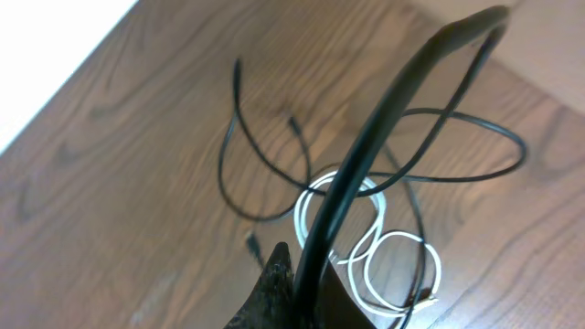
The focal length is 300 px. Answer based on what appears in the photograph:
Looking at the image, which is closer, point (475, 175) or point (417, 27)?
point (475, 175)

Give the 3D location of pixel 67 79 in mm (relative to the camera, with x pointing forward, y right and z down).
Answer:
(425, -322, -121)

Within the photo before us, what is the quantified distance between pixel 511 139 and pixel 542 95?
6.7 cm

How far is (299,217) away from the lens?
0.365 meters

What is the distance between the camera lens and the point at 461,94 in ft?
1.200

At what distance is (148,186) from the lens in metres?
0.391

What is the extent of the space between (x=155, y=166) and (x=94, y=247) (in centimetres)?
13.2

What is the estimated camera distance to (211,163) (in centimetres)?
38.7

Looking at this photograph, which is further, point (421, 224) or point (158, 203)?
point (158, 203)

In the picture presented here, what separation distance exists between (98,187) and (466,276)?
0.475 metres

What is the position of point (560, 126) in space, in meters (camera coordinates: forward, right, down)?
(0.349, 0.322, -0.044)

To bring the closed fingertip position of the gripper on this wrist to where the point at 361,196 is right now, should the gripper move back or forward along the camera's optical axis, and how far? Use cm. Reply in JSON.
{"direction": "forward", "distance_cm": 26.6}

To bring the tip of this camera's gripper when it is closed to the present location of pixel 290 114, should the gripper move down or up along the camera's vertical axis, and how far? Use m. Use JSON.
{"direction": "up", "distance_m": 0.098}

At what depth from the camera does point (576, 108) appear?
1.141ft

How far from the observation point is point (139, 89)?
1.353ft

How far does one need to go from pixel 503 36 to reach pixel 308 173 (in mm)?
273

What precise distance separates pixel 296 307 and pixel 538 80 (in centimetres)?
43.2

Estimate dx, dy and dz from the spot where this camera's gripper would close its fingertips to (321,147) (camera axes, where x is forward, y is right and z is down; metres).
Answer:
(0.280, 0.040, -0.055)

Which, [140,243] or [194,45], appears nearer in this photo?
[140,243]

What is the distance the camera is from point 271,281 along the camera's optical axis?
0.222ft

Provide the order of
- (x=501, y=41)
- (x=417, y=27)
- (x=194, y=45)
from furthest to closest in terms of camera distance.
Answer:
(x=194, y=45), (x=417, y=27), (x=501, y=41)

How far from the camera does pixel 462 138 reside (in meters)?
0.359

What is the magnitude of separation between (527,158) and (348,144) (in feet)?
0.690

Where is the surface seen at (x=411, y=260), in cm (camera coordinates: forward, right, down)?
(34.5, 14.3, 11.3)

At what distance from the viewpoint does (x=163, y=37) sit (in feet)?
1.378

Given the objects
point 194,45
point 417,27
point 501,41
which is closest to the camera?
point 501,41

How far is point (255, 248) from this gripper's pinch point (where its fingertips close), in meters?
0.283
